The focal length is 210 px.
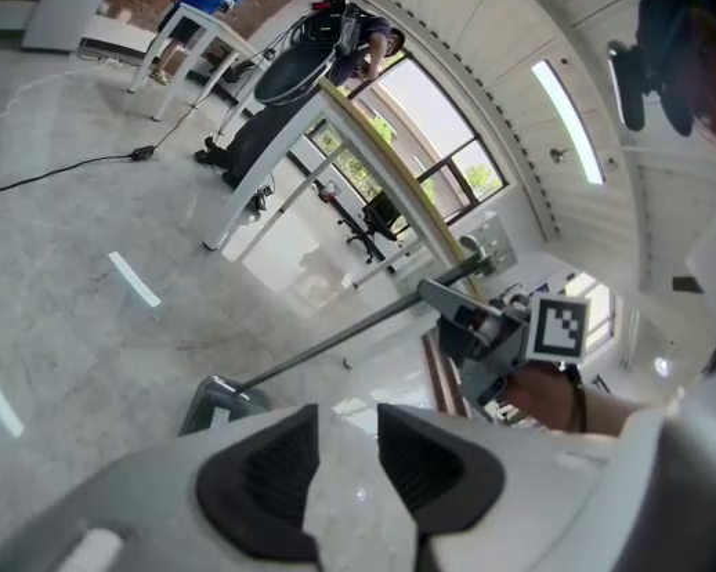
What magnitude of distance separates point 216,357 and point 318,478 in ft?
1.75

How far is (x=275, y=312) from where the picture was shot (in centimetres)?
86.3

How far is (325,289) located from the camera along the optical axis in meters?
1.37

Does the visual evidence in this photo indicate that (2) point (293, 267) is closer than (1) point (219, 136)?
Yes

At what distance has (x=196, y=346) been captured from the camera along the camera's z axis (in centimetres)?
49.6

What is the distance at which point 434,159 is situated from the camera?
304.1cm

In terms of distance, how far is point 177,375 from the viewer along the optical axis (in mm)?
403

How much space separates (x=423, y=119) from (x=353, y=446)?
4.05 m

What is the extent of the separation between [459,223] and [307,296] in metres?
3.10

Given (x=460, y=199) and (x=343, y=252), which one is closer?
(x=343, y=252)

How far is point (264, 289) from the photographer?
2.929 feet

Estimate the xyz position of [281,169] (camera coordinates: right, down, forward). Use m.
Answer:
(-0.873, -1.398, 2.214)

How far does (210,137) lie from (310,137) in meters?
2.43

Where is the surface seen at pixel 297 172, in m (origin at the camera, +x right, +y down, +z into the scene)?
(-0.830, -1.656, 2.750)

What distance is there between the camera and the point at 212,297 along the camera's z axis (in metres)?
0.64

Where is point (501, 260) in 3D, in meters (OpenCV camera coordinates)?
(2.163, -0.417, 2.877)

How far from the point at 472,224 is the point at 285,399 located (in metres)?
3.29

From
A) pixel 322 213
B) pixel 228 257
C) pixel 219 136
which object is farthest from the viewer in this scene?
pixel 322 213

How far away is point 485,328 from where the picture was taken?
211 millimetres

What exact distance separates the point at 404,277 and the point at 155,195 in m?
2.96

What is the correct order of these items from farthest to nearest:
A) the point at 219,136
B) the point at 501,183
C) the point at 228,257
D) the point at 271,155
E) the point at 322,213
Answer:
1. the point at 501,183
2. the point at 322,213
3. the point at 219,136
4. the point at 228,257
5. the point at 271,155

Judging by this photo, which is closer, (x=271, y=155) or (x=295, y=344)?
(x=271, y=155)

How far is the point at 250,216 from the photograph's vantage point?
3.772 ft
